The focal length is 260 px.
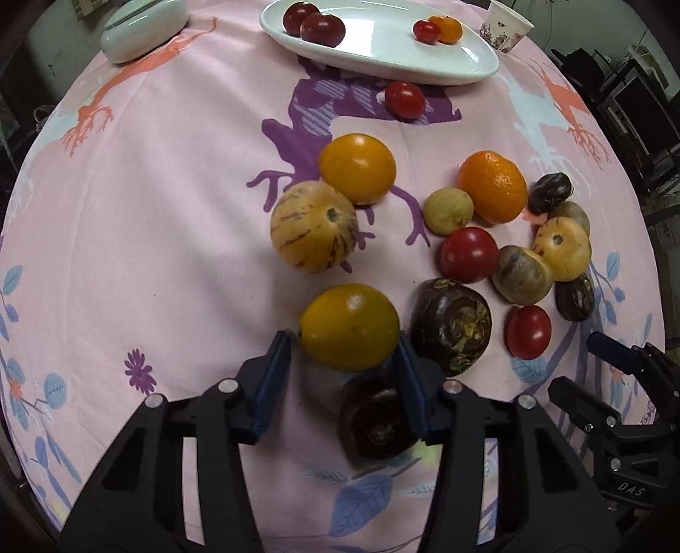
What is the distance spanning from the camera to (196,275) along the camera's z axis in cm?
12.6

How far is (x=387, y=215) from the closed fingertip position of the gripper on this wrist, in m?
0.073

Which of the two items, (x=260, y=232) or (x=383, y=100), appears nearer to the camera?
(x=260, y=232)

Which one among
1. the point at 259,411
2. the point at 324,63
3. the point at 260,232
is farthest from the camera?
the point at 324,63

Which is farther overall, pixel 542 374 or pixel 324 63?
pixel 324 63

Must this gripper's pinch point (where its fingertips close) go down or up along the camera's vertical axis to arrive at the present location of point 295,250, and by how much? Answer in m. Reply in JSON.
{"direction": "up", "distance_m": 0.043}

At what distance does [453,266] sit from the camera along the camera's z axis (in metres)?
0.122

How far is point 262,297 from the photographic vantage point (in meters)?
0.128

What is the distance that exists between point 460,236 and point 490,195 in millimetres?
34

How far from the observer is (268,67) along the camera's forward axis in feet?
0.556

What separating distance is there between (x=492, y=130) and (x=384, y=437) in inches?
9.53

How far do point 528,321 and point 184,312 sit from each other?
0.189 m

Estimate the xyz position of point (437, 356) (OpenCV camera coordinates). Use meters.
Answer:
(0.044, 0.039, 0.107)

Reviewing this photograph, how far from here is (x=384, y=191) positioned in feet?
0.422

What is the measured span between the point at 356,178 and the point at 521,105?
25.5 centimetres

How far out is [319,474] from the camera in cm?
10.4

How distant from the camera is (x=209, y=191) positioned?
0.138 metres

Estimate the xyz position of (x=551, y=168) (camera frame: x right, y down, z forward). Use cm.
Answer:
(20.5, -9.9, 17.7)

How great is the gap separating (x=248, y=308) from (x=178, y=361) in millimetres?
51

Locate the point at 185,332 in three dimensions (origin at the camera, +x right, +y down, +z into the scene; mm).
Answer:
(-82, 33, 118)

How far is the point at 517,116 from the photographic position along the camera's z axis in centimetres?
19.0

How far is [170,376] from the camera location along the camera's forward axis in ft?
0.364

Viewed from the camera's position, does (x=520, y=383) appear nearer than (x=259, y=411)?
No

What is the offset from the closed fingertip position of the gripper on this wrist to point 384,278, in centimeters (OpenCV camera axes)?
(2.4, -3.1, 0.6)

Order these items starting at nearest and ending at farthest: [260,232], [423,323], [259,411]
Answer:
[259,411]
[423,323]
[260,232]

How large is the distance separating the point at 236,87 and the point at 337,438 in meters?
0.249

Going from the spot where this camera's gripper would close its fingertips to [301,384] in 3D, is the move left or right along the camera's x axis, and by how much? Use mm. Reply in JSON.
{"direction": "left", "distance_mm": 19}
